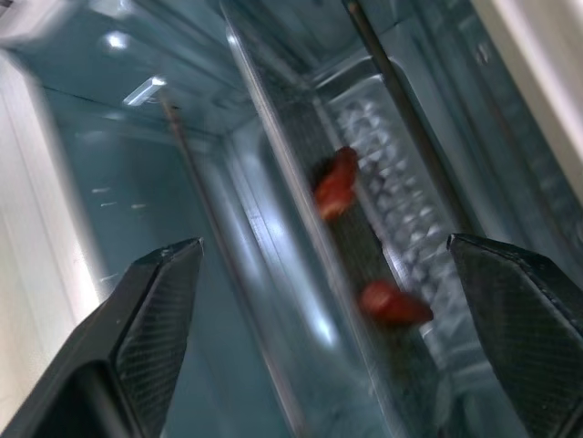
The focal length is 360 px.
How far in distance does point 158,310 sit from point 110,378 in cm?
1.5

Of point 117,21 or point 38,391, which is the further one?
point 117,21

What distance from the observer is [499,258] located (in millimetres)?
78

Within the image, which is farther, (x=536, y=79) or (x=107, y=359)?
(x=536, y=79)

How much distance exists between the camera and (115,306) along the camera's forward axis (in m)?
0.066

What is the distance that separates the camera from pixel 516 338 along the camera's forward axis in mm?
73

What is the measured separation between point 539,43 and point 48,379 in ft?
0.426

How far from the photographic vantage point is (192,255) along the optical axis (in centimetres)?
8.9

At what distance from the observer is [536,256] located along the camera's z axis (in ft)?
0.250

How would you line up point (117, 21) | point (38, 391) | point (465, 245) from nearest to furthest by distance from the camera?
1. point (38, 391)
2. point (465, 245)
3. point (117, 21)

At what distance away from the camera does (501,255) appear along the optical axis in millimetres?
78

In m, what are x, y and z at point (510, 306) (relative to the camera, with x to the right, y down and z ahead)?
(0.047, 0.018, 0.075)

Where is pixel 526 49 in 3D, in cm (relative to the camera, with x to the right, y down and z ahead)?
(6.3, -4.4, 9.3)

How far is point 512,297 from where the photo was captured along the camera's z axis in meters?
0.074

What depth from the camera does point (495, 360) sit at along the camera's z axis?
8.0 centimetres

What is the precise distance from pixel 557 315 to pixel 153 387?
2.89 inches

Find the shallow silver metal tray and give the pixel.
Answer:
[401,246]

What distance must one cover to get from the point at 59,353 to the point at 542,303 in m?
0.086
